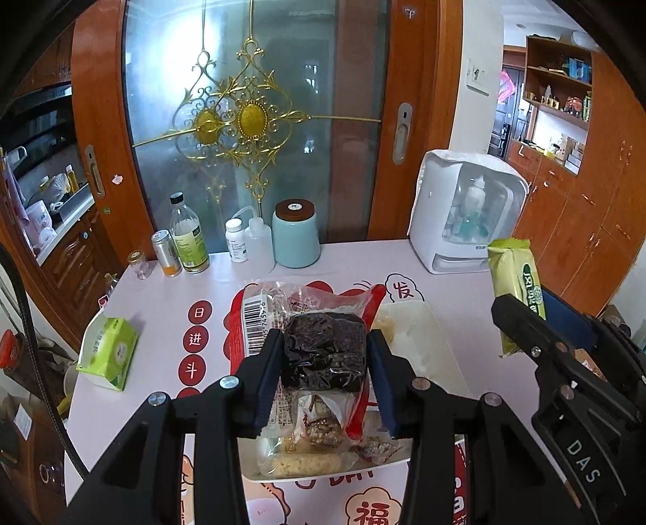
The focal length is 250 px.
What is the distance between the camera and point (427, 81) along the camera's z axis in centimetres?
40.7

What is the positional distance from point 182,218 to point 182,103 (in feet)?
0.881

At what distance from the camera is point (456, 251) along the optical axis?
50.7 cm

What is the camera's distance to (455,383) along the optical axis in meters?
0.298

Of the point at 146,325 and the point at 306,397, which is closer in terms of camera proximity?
the point at 306,397

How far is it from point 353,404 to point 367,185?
1.947 feet

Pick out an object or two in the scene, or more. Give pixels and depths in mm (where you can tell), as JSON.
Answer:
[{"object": "white tray", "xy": [428, 347], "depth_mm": 379}, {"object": "glass bottle", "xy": [188, 238]}, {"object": "green tissue pack", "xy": [107, 351]}, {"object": "can", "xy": [166, 252], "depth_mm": 501}, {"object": "squeeze bottle", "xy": [259, 242], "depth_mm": 515}, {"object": "white appliance", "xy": [464, 214], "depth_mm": 479}]

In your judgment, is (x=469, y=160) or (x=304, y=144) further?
(x=304, y=144)

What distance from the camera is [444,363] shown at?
33.1cm

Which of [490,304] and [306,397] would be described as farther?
[490,304]

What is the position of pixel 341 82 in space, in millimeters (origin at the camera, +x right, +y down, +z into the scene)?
(44, -420, 425)

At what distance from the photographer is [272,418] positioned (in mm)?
108

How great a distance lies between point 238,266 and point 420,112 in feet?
1.900

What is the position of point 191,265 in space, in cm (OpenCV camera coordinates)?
(-30.8, -2.0, 53.3)

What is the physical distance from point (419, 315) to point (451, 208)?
9.30 inches

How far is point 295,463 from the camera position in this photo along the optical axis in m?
0.219

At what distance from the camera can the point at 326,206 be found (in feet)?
2.119

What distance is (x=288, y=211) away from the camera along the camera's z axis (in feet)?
1.692
